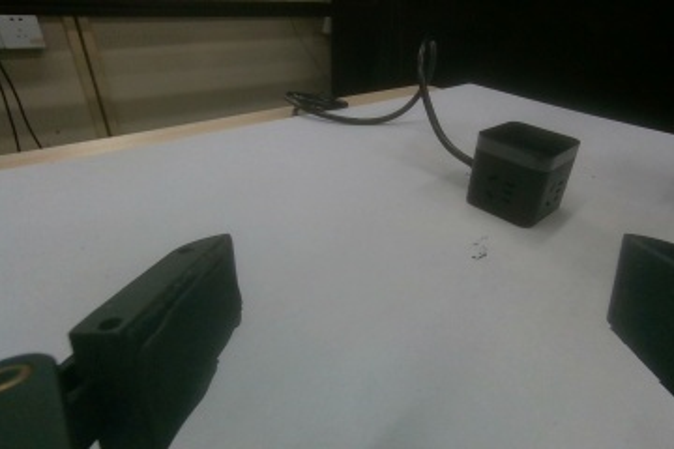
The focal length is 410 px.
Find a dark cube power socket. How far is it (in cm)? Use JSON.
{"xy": [523, 161], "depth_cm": 27.9}
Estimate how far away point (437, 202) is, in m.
0.33
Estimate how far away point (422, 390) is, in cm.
17.8
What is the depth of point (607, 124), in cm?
56.0
